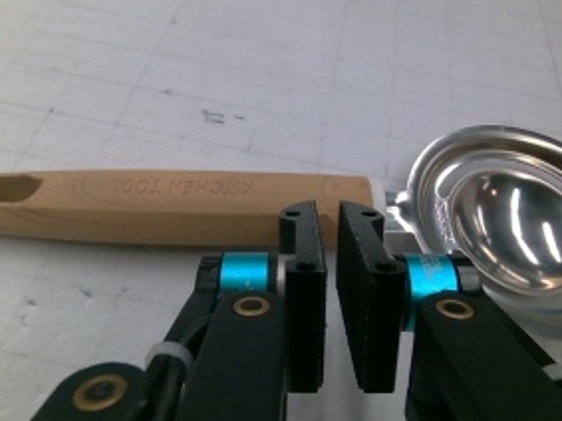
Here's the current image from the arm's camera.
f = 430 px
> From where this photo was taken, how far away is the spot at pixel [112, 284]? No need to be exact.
0.12 m
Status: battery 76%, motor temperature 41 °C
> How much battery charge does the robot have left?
76%
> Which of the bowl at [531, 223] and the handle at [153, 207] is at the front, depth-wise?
the handle
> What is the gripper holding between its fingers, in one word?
Nothing
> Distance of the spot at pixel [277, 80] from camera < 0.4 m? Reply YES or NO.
YES
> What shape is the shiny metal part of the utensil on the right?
It is round and hollowed out like a shallow bowl.
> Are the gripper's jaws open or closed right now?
The jaws are slightly open, with a narrow gap between them.
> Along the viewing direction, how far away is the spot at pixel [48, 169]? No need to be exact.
0.14 m
